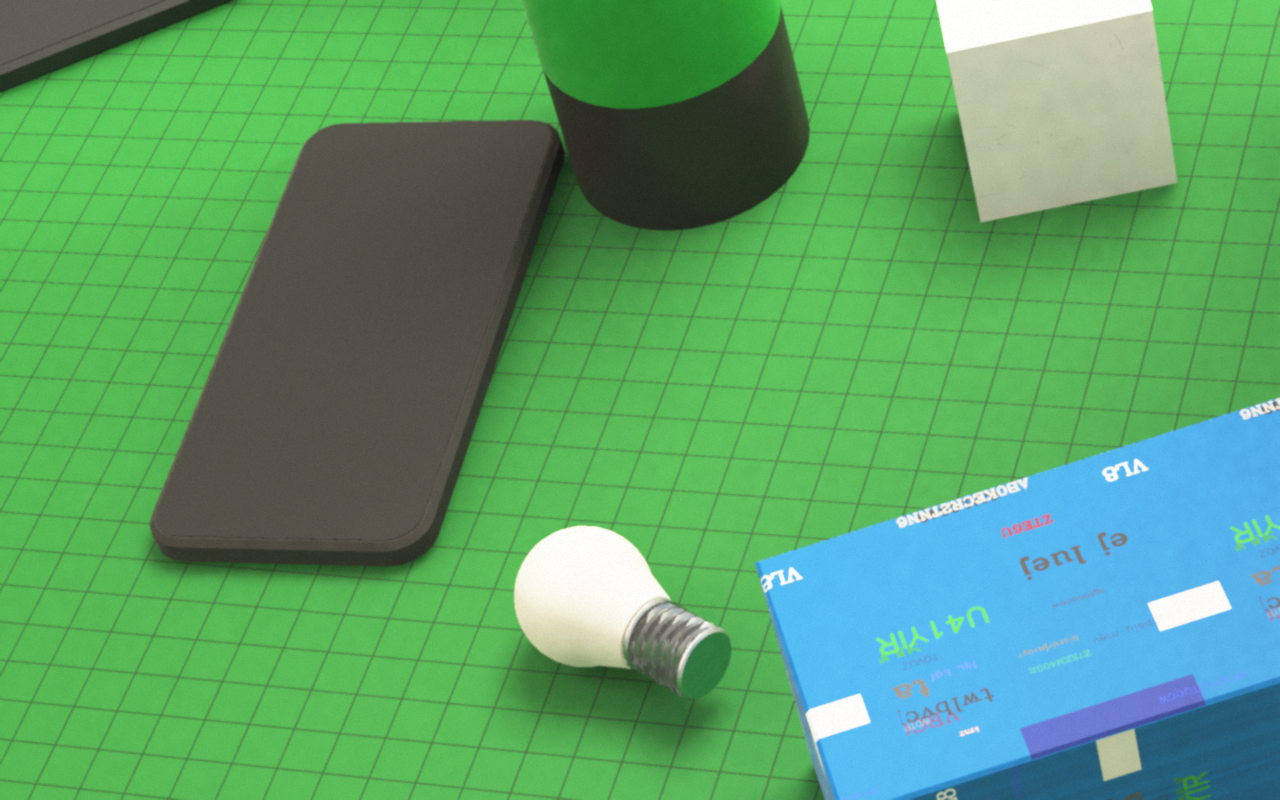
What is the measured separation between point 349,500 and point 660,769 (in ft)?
0.36

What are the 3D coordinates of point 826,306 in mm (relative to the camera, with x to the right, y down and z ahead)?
(44, -22, 821)

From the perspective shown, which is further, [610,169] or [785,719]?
[610,169]

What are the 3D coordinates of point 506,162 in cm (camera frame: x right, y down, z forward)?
(-3.3, -5.9, 87.0)

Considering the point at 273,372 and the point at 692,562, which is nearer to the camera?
the point at 692,562

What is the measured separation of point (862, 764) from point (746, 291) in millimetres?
213

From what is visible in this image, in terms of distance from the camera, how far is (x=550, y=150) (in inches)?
34.26

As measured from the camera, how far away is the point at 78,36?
946mm

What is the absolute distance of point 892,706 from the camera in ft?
2.12

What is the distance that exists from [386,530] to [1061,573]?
187 millimetres

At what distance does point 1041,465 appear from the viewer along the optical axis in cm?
77.1

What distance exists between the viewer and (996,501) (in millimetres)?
678

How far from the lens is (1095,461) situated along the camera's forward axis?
0.68 meters

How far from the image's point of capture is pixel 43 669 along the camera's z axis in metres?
0.79

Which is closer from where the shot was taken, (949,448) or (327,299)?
(949,448)

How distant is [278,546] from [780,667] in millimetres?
125

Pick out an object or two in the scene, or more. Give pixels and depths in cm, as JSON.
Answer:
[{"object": "bulb", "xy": [614, 613], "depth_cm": 73.5}, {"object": "phone", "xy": [361, 346], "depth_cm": 83.4}]

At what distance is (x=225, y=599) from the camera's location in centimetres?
79.6
